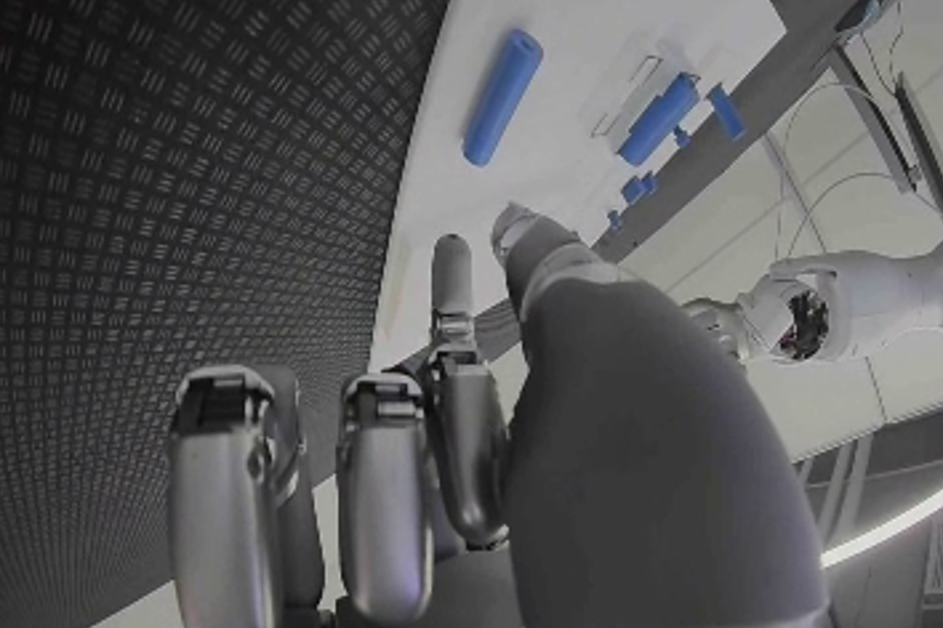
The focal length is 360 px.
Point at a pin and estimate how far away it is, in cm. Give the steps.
Position in the image: (507, 97)
Endpoints: (469, 159), (530, 37)
Apparent size = sqrt((530 - 469)^2 + (159 - 37)^2) = 136 px
Physical size: about 4.6 cm
Distance = focal length * physical size / apparent size = 360 * 4.6 / 136 = 12.2 cm
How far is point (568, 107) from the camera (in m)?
0.178
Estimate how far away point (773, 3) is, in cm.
20.7
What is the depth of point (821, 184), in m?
1.307
